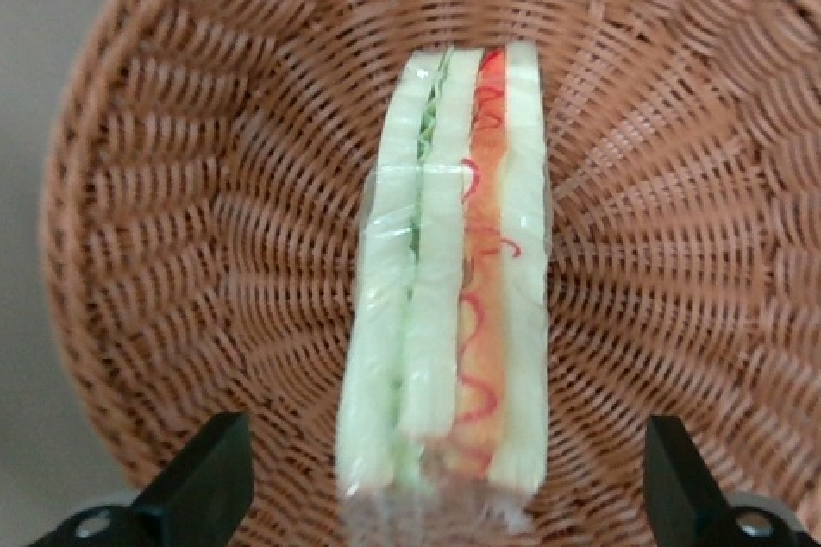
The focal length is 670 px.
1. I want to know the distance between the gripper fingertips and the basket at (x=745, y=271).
13.9 centimeters in a straight line.
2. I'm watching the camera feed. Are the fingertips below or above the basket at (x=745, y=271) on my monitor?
In the shot, the fingertips are below the basket at (x=745, y=271).
